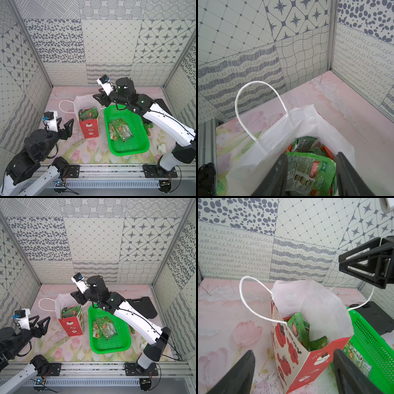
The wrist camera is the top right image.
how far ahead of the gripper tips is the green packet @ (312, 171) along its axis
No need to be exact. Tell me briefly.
Approx. 122 millimetres.
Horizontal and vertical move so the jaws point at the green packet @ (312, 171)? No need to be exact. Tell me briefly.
About 6 millimetres right and 224 millimetres down.
